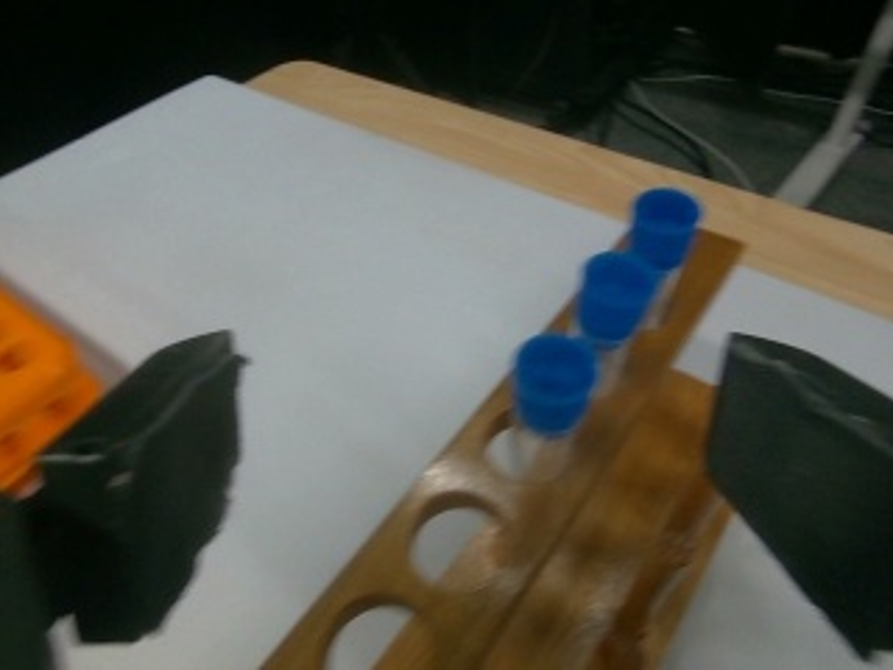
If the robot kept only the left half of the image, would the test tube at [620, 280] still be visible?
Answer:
no
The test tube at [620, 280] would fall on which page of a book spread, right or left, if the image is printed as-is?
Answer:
right
